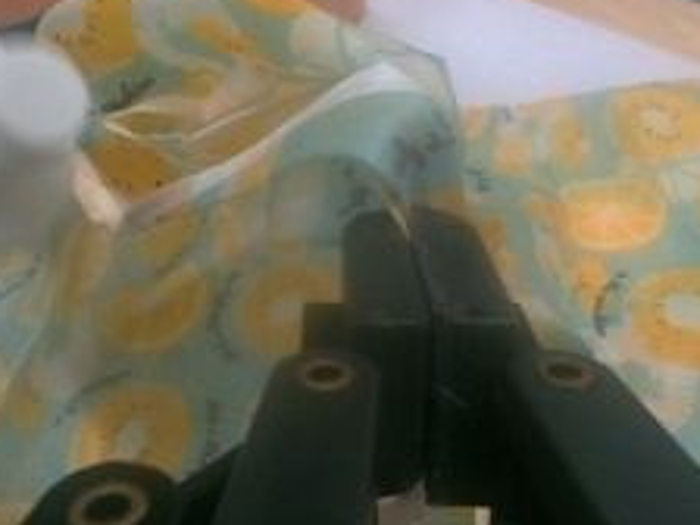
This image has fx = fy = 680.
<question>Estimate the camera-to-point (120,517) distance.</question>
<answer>Roughly 5.8 centimeters</answer>
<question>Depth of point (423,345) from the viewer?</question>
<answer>Roughly 7.9 centimeters</answer>
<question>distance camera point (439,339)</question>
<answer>Roughly 7.9 centimeters</answer>
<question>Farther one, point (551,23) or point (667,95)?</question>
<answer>Point (551,23)</answer>
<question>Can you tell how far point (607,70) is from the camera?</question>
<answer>Roughly 38.6 centimeters</answer>
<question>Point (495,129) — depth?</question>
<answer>Roughly 34.5 centimeters</answer>
